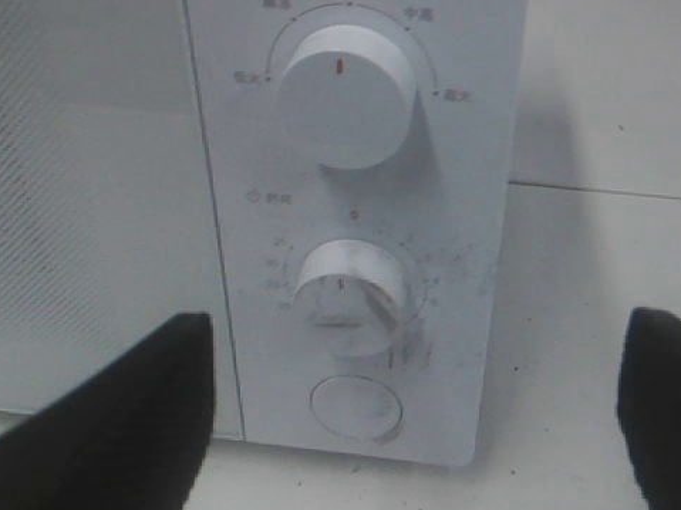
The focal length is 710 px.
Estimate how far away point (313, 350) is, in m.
0.26
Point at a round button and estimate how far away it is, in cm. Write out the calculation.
Position in the image: (357, 407)
Edges: (310, 407), (400, 407)
Span in the image = 400 - 310 = 90 px
Physical span ≈ 3.5 cm
Distance = focal length * physical span / span in the image = 710 * 3.5 / 90 = 27.6 cm
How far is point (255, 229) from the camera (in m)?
0.23
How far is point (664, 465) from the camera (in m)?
0.10
